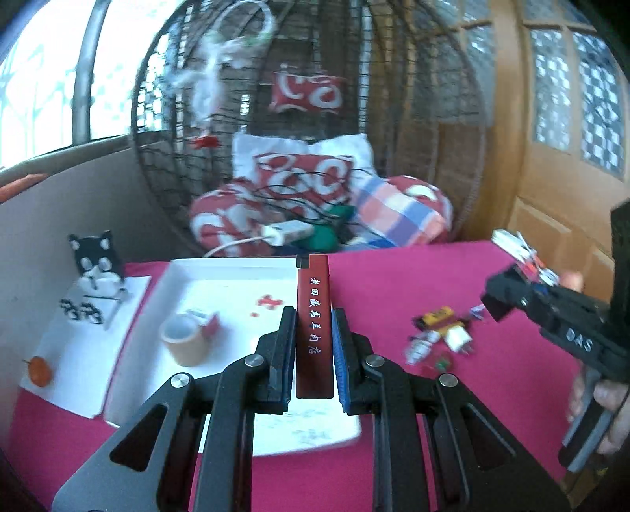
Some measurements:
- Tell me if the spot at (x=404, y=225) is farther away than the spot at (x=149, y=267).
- Yes
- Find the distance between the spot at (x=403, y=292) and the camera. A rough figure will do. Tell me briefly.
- I'd say 414 millimeters.
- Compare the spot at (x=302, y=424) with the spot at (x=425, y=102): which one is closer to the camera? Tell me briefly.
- The spot at (x=302, y=424) is closest.
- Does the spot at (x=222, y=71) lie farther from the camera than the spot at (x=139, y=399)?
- Yes
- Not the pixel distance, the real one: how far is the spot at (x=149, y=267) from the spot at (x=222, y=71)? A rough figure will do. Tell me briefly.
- 522 millimeters
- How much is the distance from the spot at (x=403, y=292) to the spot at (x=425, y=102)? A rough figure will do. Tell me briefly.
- I get 783 millimeters.
